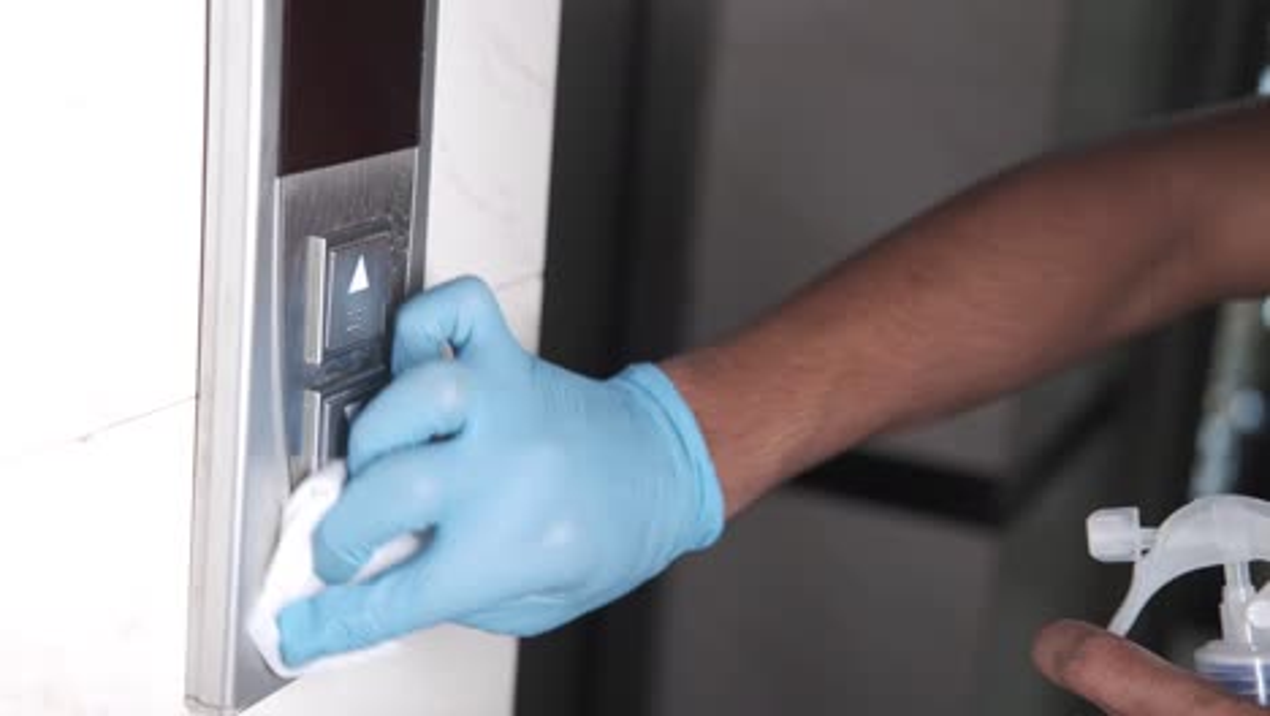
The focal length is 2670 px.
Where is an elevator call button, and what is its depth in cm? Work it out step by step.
Position in the image: (348, 294)
Endpoints: (321, 362), (367, 237)
Apparent span = √((367 − 321)² + (362 − 237)²) = 133 px
True span ≈ 4.9 cm
Depth = focal length × true span ÷ apparent span = 2670 × 4.9 ÷ 133 = 98.4 cm
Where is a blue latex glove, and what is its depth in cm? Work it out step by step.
Position in the image: (503, 486)
Endpoints: (280, 617), (693, 421)
Apparent span = √((693 − 280)² + (617 − 421)²) = 457 px
True span ≈ 17.4 cm
Depth = focal length × true span ÷ apparent span = 2670 × 17.4 ÷ 457 = 101.7 cm
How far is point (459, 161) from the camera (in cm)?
108.1
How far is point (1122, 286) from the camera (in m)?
1.20
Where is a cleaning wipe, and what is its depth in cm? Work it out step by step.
Position in the image: (302, 573)
Endpoints: (283, 676), (340, 465)
Apparent span = √((340 − 283)² + (676 − 465)²) = 219 px
True span ≈ 8.2 cm
Depth = focal length × true span ÷ apparent span = 2670 × 8.2 ÷ 219 = 100.0 cm
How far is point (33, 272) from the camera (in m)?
0.86
